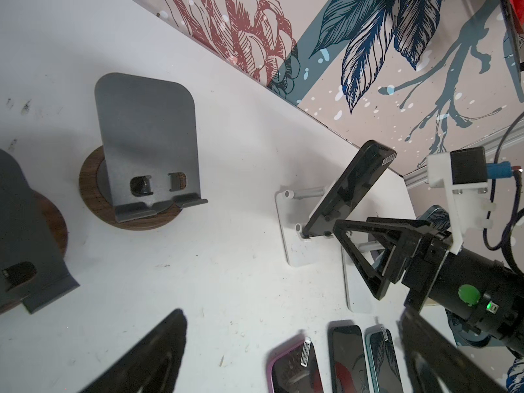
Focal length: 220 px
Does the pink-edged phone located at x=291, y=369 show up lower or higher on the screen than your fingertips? In the frame, the pink-edged phone located at x=291, y=369 appears lower than the fingertips.
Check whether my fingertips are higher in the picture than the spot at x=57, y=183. No.
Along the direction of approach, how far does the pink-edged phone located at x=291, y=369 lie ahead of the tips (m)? I'd say 0.079 m.
